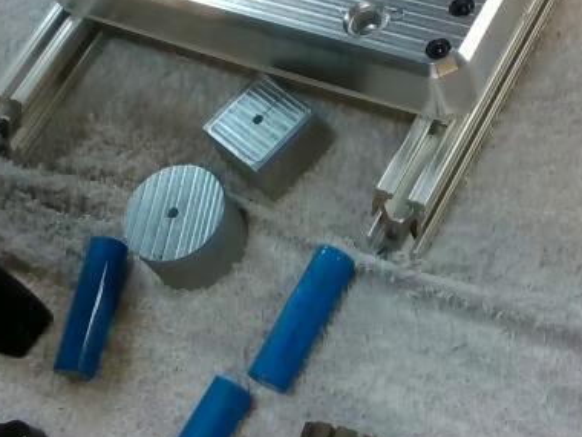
Tip to tip, the blue cylinder located at (x=328, y=275) measures about 6.5 cm.
